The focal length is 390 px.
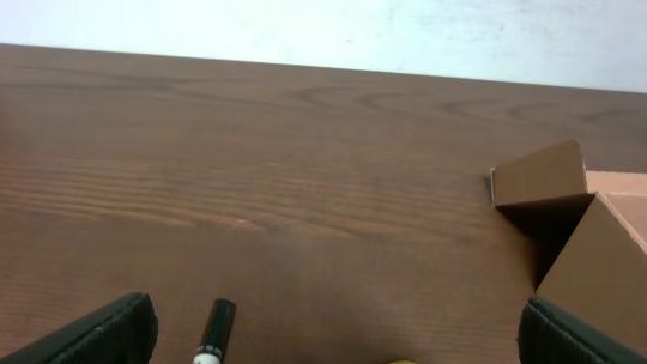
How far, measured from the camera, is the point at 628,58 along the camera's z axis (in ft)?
1.805

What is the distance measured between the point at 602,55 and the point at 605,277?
47.8 cm

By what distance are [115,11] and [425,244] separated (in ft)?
1.707

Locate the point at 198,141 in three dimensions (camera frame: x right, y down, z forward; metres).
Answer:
(-0.135, -0.043, 0.423)

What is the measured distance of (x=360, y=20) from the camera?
534 mm

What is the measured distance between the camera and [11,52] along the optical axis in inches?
22.38

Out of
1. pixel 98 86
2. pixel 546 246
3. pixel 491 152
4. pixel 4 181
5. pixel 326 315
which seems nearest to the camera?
pixel 326 315

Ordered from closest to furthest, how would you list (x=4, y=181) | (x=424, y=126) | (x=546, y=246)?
(x=546, y=246), (x=4, y=181), (x=424, y=126)

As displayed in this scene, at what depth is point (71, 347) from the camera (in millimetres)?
69

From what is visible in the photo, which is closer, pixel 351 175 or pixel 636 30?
pixel 351 175

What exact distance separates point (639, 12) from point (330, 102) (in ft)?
1.446

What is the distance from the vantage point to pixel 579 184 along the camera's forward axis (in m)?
0.246

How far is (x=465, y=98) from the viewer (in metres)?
0.537

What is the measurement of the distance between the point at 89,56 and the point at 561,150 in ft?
2.021

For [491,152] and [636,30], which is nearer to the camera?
[491,152]

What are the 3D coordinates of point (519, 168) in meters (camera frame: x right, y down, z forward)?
(0.167, -0.012, 0.325)

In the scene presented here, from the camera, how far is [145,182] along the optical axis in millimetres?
366

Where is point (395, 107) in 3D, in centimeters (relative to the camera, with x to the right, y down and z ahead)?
(9.5, -9.8, 50.7)

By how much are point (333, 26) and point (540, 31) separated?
29.1cm

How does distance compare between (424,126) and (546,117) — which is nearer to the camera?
(424,126)

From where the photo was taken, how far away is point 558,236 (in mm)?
339

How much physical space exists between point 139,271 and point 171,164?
13.0 cm

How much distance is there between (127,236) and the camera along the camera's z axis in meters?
0.315
